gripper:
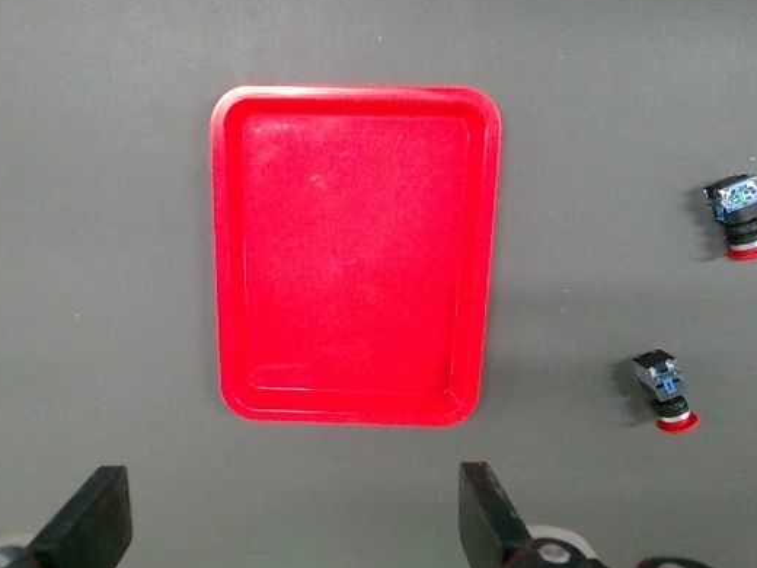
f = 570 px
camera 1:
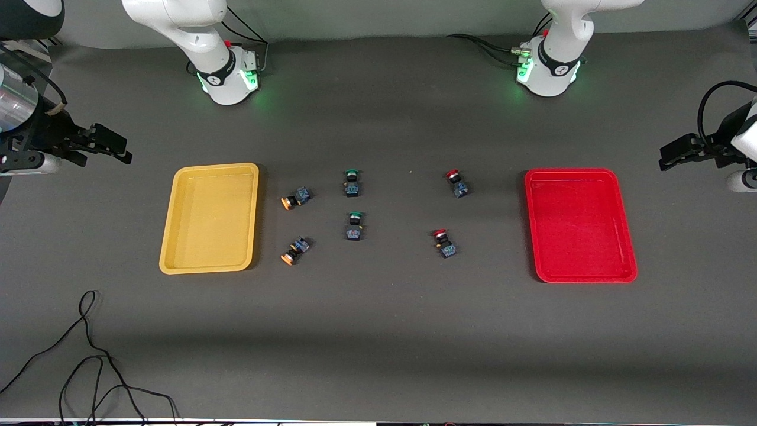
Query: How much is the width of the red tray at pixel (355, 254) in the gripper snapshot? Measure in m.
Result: approximately 0.269 metres
